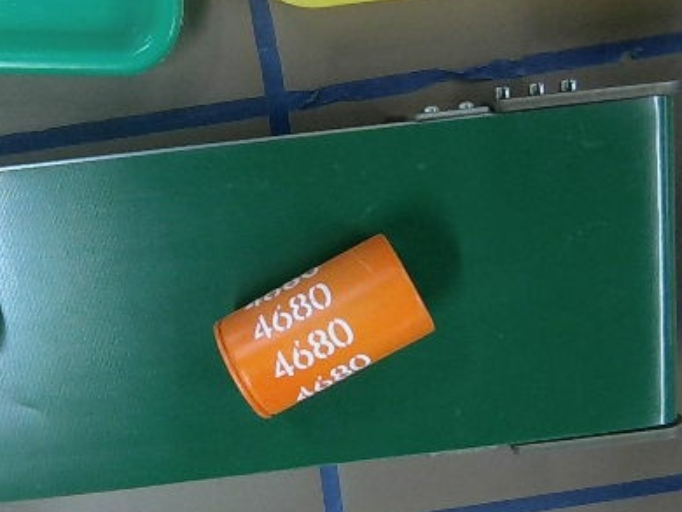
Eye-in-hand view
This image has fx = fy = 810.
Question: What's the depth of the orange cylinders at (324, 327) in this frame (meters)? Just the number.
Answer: 0.328

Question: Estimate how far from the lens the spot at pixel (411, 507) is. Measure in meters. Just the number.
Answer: 0.454

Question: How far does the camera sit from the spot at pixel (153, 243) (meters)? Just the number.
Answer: 0.345

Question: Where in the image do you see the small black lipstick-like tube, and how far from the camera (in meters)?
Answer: small black lipstick-like tube not found

